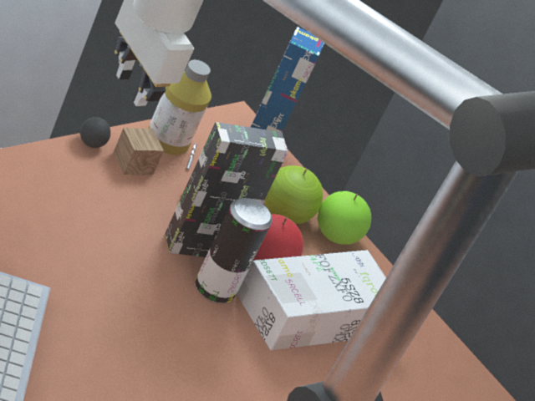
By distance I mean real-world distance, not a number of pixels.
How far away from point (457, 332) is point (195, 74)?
28.67 inches

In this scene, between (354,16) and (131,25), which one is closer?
(354,16)

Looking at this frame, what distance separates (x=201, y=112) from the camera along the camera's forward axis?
7.464ft

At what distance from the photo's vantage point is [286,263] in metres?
2.129

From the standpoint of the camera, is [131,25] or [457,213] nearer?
[457,213]

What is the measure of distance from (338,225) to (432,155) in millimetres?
491

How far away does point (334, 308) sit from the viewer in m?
2.099

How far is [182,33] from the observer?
200.5 centimetres

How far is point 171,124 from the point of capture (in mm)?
2278

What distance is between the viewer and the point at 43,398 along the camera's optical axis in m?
1.898

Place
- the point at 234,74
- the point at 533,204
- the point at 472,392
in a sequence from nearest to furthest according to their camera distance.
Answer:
the point at 472,392 → the point at 533,204 → the point at 234,74

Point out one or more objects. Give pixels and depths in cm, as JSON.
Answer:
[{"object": "block", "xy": [138, 151], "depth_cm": 222.0}, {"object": "box", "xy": [288, 81], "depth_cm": 230.5}]

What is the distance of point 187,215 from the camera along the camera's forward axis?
2119 millimetres

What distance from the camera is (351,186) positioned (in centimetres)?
285.1

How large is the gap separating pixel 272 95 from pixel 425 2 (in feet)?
7.011

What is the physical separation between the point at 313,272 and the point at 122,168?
0.971 ft

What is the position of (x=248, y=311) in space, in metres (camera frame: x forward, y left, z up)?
(2.125, 0.023, -0.135)

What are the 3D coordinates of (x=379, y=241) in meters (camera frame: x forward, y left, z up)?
(2.827, -0.181, -0.066)
